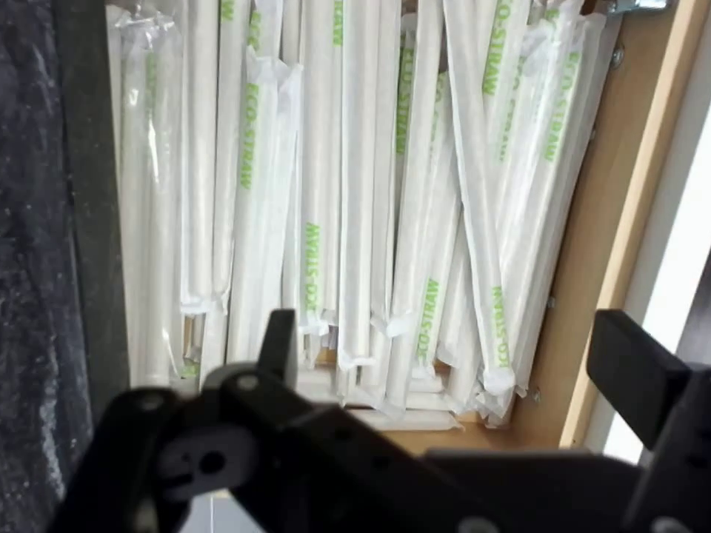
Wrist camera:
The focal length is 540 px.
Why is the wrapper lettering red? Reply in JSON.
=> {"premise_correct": false, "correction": "The lettering on the wrappers is green, not red."}
Does the camera see the surface at (x=107, y=109) from a shorter distance than the surface at (x=148, y=201)?
=> yes
What is the depth value of the surface at (x=387, y=134)? I need it in centimeters.
=> 29.9 cm
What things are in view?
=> Wrapped straws, wooden drawer, black gripper, dark surface
Give the depth of the pulled-out drawer at (x=623, y=149) relative to the camera. I need it in centimeters.
=> 26.5 cm
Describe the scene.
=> An open wooden drawer is filled with wrapped straws, most of them lying lengthwise and a few lying crosswise at the near end. Many wrappers have green lettering. A black gripper reaches in from the bottom of the view, and a dark, scuffed surface runs along the left.
